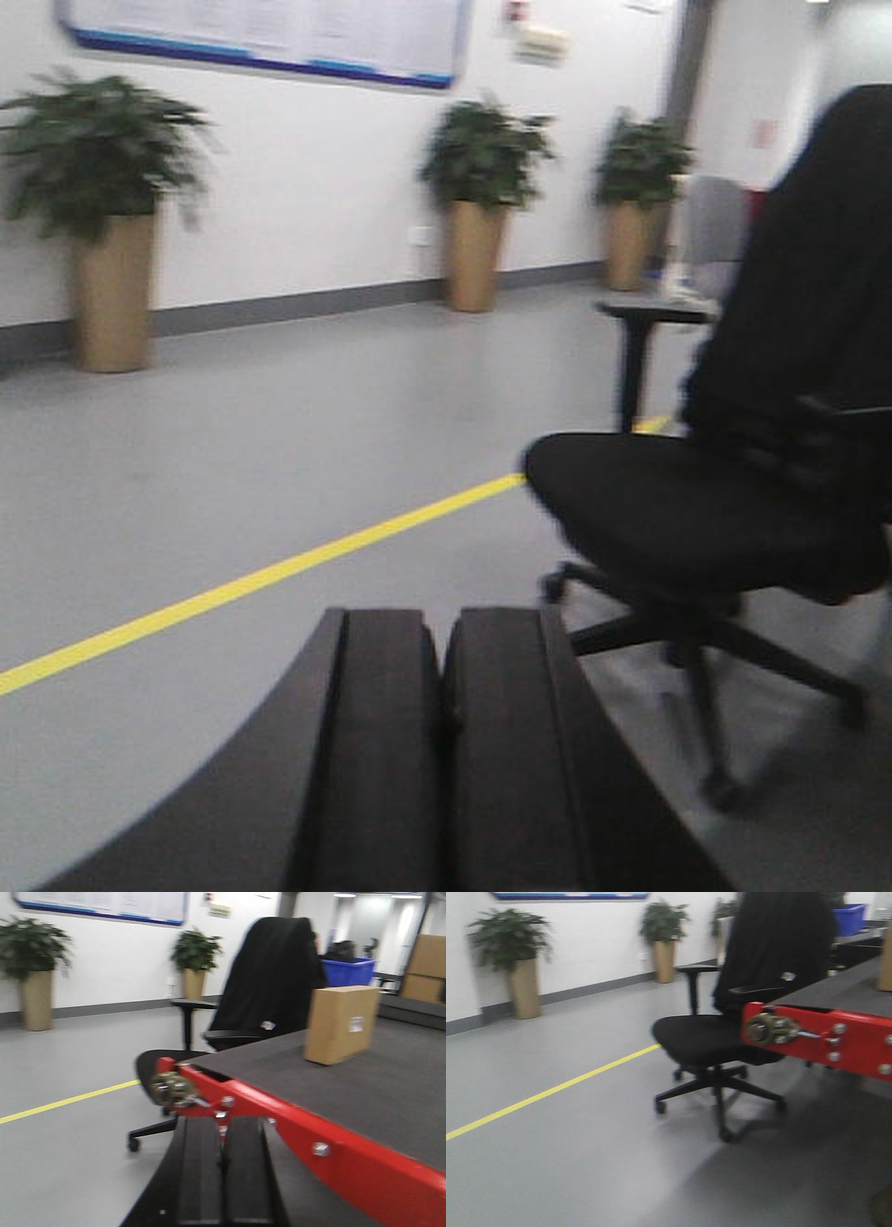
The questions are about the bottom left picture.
the brown cardboard package seen at (341, 1024) depth (from camera) - 0.737 m
the point at (115, 1123) farther than the point at (396, 1078) by - 1.156 m
range the red-framed conveyor seen at (327, 1134) to the point at (111, 1075) - 2.166 m
the red-framed conveyor seen at (327, 1134) depth value - 0.484 m
measured distance the brown cardboard package seen at (341, 1024) to the point at (115, 1123) - 1.479 m
